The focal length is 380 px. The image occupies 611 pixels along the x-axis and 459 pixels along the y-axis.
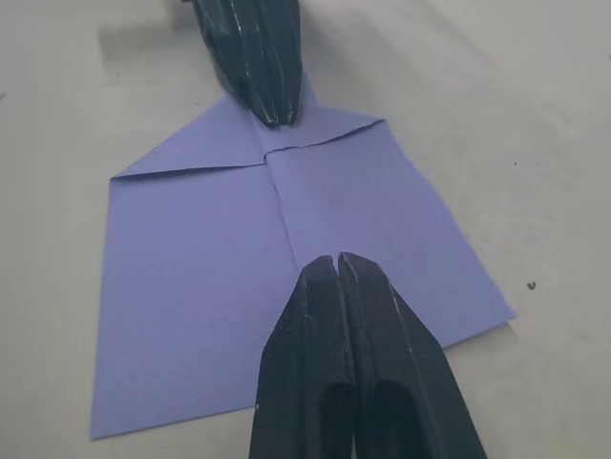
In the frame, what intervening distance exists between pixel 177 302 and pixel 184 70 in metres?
0.10

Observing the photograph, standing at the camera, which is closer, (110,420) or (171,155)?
(110,420)

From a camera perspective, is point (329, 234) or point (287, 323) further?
point (329, 234)

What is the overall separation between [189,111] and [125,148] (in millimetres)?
27

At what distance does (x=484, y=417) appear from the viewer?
0.09m

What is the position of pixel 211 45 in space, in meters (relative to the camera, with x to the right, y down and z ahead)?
(-0.034, -0.065, 0.134)

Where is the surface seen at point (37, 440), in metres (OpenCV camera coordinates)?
(-0.057, 0.046, 0.079)

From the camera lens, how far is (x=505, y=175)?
134mm

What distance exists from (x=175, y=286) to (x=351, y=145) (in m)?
0.08

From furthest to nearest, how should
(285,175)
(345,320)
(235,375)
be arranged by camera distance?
(285,175) → (235,375) → (345,320)

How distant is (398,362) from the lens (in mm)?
61

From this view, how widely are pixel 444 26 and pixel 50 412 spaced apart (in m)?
0.21

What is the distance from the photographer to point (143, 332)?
9.3 centimetres

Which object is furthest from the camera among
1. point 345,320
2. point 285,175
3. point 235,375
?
point 285,175

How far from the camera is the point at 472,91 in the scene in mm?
159

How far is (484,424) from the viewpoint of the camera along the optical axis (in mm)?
88

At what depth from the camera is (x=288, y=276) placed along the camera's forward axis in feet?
0.34

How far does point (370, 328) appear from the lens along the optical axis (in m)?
0.07

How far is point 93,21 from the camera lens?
0.529 feet

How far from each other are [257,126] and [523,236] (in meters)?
0.10

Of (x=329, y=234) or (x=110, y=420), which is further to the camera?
(x=329, y=234)

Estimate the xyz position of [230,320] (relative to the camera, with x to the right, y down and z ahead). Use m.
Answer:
(-0.019, 0.024, 0.096)

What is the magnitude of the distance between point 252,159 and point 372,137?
0.148ft
